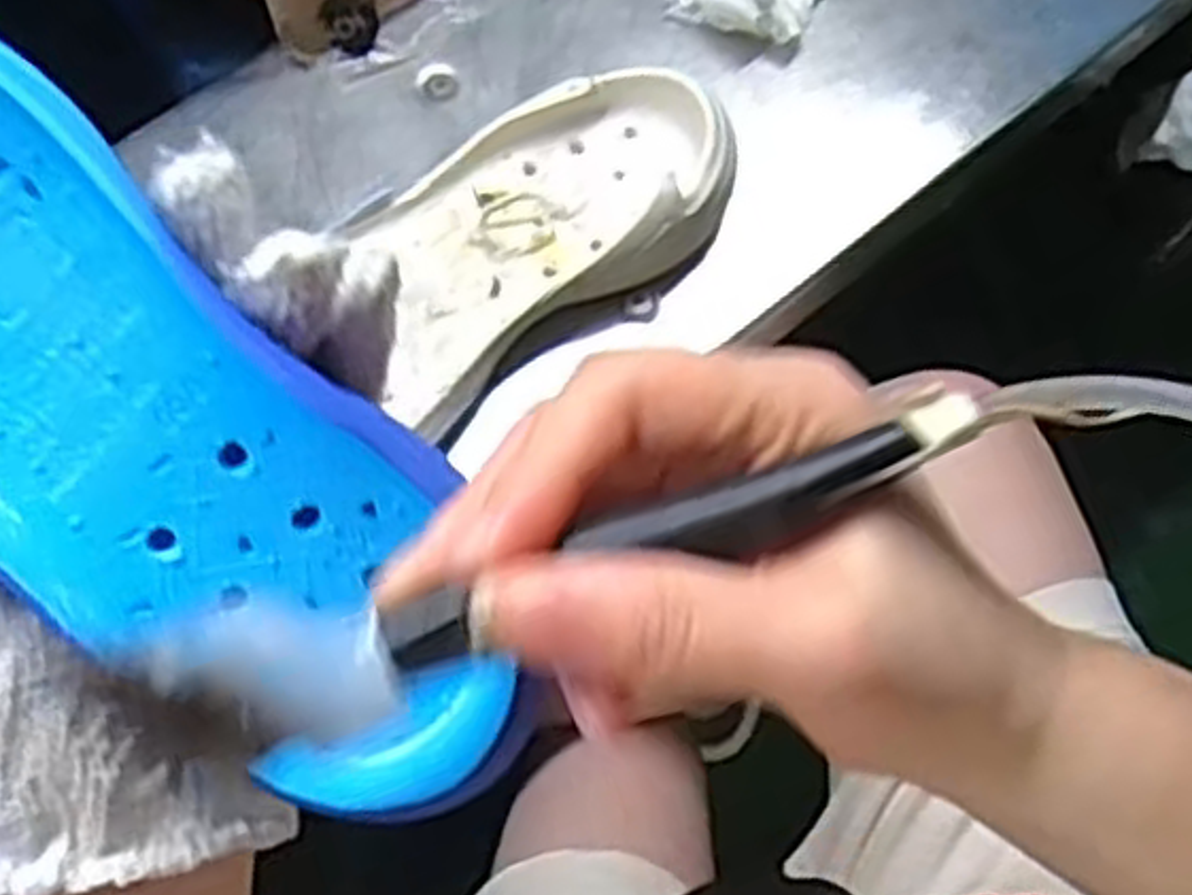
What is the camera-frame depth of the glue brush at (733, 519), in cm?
24.3
